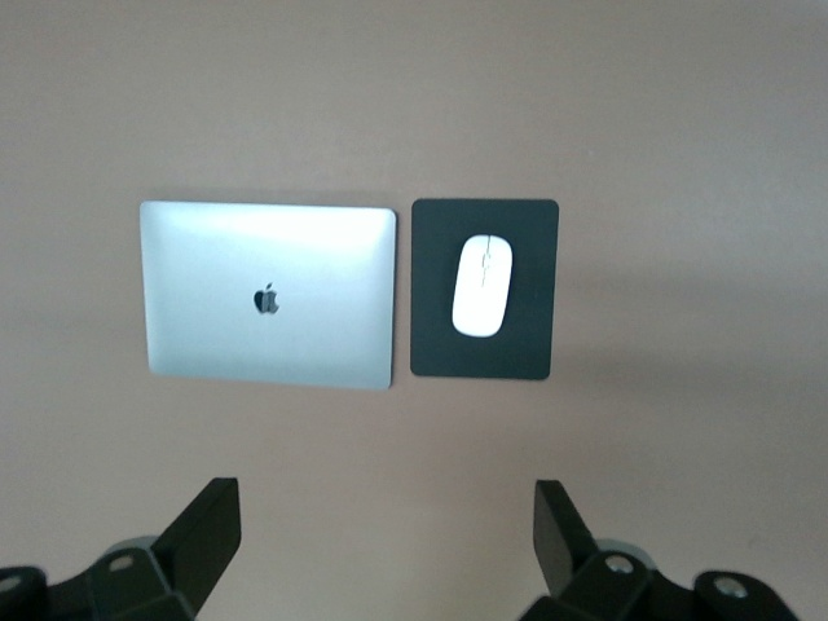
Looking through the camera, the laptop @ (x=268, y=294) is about fifty-nine centimetres away.
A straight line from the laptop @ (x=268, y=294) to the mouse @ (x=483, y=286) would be twenty-five centimetres long.
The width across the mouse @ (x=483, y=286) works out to six centimetres.
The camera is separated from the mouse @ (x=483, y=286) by fifty-six centimetres.
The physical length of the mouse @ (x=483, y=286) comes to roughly twelve centimetres.
